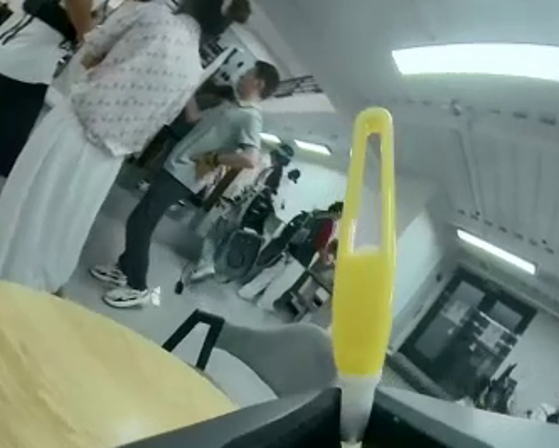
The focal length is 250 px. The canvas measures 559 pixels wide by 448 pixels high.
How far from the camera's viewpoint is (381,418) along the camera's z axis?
0.067 m

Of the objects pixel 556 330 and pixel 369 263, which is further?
pixel 556 330

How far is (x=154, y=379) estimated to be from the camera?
0.320 metres

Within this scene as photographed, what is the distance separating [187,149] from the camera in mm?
1524

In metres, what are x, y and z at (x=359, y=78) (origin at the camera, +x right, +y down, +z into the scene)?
(0.871, -1.780, 2.812)

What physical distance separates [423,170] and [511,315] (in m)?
3.044

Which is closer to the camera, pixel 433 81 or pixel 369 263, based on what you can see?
pixel 369 263

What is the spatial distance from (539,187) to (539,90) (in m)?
1.148

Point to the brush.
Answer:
(362, 246)

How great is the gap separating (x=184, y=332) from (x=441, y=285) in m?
4.934

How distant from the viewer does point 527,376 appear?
239.1 cm

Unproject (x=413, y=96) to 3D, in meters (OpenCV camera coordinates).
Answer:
(1.346, -1.421, 2.388)

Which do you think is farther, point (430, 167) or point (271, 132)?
point (271, 132)

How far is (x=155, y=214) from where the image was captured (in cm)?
157.2

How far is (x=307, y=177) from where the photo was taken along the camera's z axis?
16.671ft

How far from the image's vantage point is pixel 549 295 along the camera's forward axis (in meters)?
2.384

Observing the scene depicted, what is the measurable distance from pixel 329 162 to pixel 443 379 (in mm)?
4661

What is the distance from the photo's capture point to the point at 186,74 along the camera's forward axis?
85.7 cm
